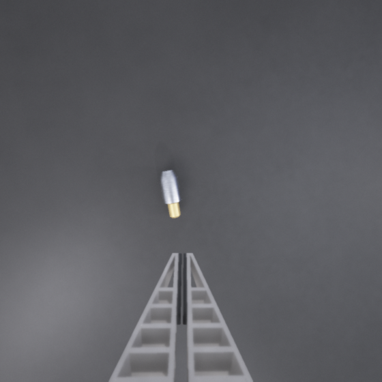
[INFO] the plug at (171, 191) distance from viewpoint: 19.6 cm
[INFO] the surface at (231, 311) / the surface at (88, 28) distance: 28.0 cm
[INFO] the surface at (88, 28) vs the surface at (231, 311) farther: the surface at (231, 311)
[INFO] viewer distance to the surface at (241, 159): 21.5 cm
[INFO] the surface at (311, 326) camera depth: 24.9 cm
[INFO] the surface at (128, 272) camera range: 21.8 cm
